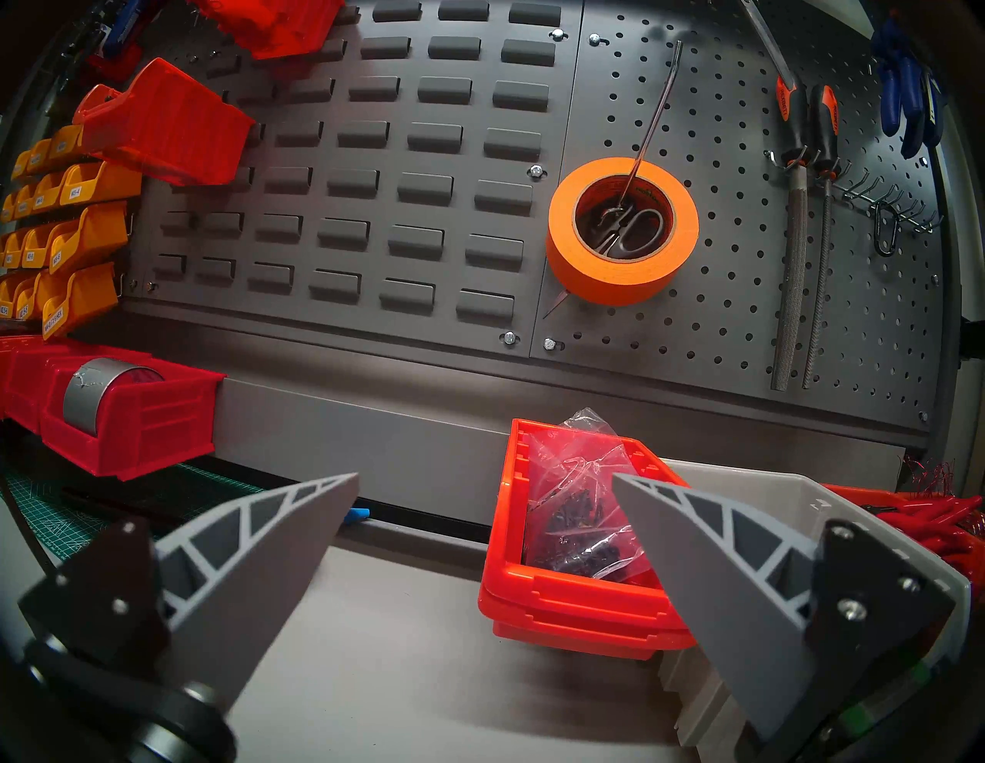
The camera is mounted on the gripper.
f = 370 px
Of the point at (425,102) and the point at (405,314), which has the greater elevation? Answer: The point at (425,102).
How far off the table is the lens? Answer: Approximately 0.226 meters.
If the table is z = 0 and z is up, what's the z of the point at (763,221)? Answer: Approximately 0.381 meters.
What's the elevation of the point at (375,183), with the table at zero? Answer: Approximately 0.362 meters.
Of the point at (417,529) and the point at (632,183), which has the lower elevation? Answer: The point at (417,529).
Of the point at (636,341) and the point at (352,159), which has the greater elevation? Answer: The point at (352,159).
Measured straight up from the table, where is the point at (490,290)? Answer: Approximately 0.276 meters.
